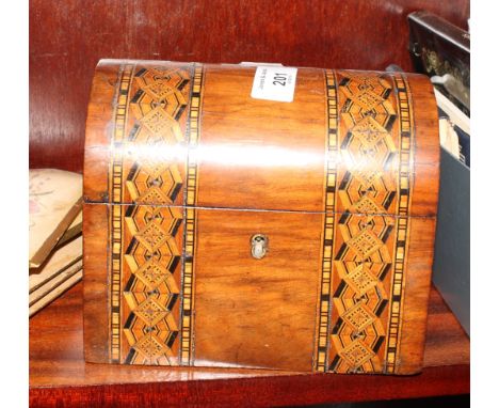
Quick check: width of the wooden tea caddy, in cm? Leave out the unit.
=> 22.0
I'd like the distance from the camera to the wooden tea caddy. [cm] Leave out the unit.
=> 74.4
